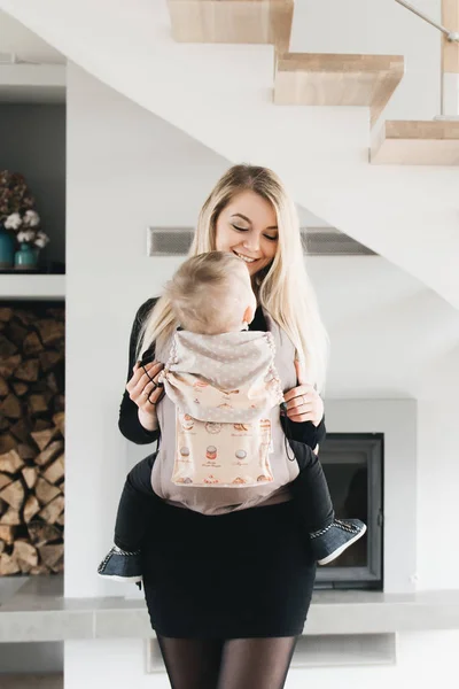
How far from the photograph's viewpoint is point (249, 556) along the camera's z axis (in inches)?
56.7

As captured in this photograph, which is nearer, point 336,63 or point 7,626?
point 336,63

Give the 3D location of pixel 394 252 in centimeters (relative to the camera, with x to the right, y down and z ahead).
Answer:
(39, -22, 196)

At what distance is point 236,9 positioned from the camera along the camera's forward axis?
1.79m

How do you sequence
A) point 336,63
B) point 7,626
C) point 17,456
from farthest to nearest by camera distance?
point 17,456 > point 7,626 > point 336,63

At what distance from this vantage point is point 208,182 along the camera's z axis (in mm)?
3066

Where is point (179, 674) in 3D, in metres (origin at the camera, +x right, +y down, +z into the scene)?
(-0.09, 0.59, 1.48)

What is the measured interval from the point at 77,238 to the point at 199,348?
179cm

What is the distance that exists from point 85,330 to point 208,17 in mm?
1468

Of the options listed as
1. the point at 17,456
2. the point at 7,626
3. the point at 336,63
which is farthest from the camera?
the point at 17,456

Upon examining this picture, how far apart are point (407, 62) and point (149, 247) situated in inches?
46.7

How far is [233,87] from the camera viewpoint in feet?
6.39

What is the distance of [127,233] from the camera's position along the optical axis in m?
3.04

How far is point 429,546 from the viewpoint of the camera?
10.1 feet

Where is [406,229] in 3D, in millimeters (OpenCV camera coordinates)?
(421, -274, 1965)

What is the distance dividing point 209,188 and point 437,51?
1.00 metres

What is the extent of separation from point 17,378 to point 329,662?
5.51 feet

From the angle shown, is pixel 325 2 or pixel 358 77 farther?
pixel 325 2

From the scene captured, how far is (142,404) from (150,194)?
172 centimetres

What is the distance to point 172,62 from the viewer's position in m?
1.96

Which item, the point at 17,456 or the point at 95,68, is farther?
the point at 17,456

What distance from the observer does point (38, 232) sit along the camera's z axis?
3.38 m

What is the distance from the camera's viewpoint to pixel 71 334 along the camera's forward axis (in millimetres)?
3039
